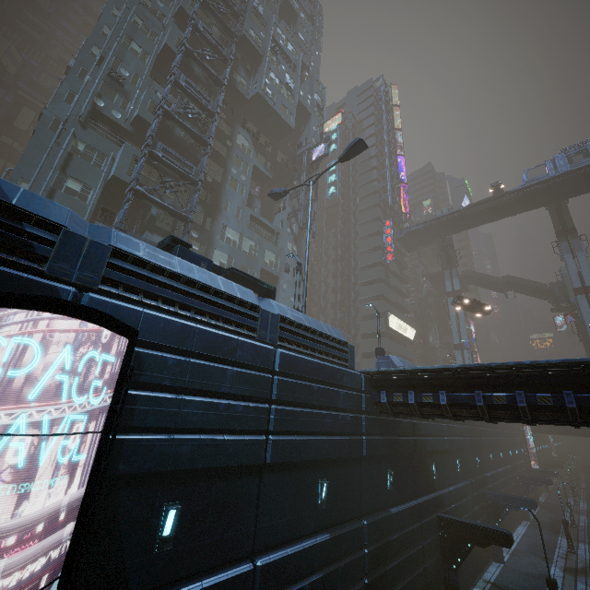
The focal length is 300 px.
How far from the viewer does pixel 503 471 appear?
3341 centimetres

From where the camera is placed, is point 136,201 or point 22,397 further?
point 136,201

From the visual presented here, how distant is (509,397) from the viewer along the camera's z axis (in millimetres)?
11078

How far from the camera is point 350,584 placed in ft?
35.4

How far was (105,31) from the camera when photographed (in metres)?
26.7

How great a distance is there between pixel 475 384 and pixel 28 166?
2965 centimetres

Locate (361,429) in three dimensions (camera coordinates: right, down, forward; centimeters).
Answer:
(304, 610, 1342)

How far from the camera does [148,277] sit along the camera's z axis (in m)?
7.96

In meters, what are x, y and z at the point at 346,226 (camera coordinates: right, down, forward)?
(9.85, -13.23, 56.81)

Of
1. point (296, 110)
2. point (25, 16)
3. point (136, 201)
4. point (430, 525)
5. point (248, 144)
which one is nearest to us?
point (430, 525)

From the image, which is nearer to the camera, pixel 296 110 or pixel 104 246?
pixel 104 246

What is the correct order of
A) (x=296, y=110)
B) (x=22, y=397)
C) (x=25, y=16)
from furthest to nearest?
1. (x=25, y=16)
2. (x=296, y=110)
3. (x=22, y=397)

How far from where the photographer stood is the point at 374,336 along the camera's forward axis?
45.6 metres

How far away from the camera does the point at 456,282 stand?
1959 inches

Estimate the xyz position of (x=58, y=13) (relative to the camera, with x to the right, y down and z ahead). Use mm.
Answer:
(-44437, -52925, 55438)

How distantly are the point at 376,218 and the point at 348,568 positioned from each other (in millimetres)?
50177

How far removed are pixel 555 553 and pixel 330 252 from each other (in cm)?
4712

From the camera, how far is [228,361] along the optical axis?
8.86 meters

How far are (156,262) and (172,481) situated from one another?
5.61 meters

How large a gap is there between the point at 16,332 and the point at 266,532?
27.7 ft

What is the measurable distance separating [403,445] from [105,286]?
53.3 ft

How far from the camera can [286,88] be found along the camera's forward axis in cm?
3688

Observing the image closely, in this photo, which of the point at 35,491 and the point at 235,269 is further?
the point at 235,269
